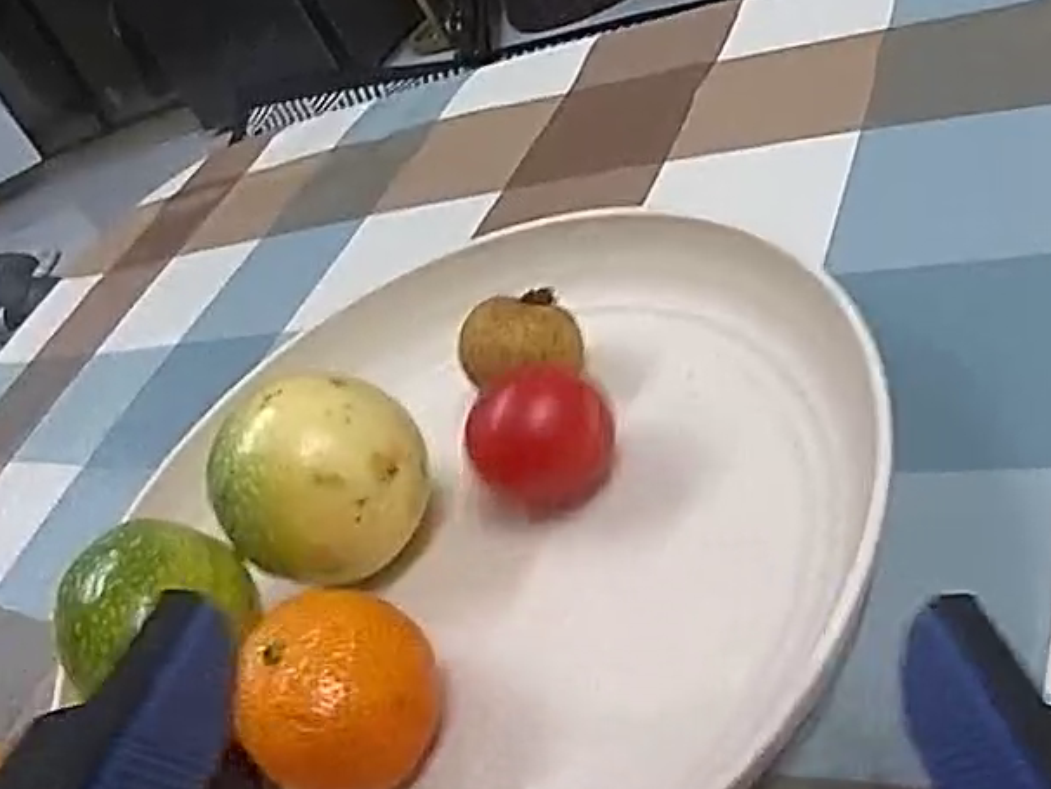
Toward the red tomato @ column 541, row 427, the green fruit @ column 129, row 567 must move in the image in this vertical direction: up.
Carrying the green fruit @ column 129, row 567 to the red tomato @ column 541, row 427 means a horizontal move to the right in the frame.
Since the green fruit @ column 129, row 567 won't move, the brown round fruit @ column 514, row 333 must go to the left in the image to meet it.
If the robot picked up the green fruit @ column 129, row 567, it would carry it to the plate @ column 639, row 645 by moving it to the right in the frame.
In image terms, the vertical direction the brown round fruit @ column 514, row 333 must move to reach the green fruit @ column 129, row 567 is down.
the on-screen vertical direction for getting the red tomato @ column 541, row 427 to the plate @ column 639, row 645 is down
